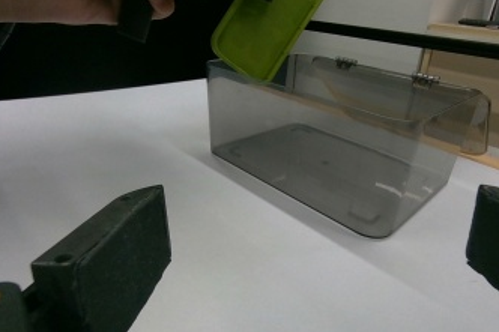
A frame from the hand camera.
<question>narrower than 40 centimetres, the box?</question>
<answer>yep</answer>
<question>What's the depth to the lime green phone case?</question>
<answer>33.2 centimetres</answer>
<question>If you measured straight from the box near x=349, y=132 to the lime green phone case near x=262, y=24 with a ruler, what would you get?</question>
<answer>17.3 centimetres</answer>
